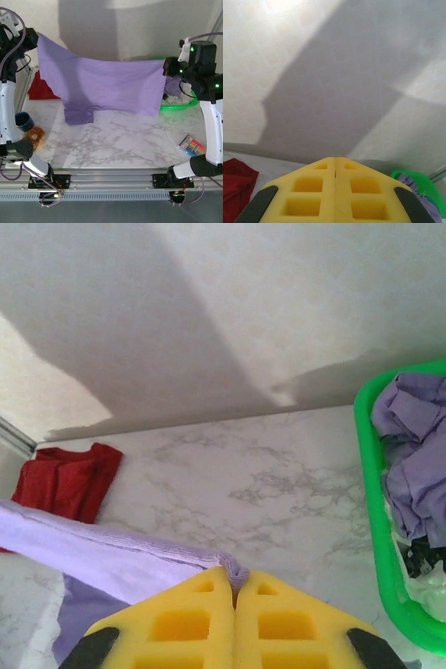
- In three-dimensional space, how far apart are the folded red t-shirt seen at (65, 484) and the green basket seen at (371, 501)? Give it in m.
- 0.601 meters
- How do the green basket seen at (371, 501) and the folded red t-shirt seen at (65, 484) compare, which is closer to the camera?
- the green basket
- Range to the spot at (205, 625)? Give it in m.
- 0.071 meters
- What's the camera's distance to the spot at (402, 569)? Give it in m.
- 0.446 meters
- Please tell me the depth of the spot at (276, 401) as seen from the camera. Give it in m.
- 0.696 meters
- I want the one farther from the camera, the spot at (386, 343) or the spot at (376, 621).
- the spot at (386, 343)
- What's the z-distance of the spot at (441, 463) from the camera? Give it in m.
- 0.440 meters
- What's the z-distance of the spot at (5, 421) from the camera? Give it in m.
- 0.900 meters
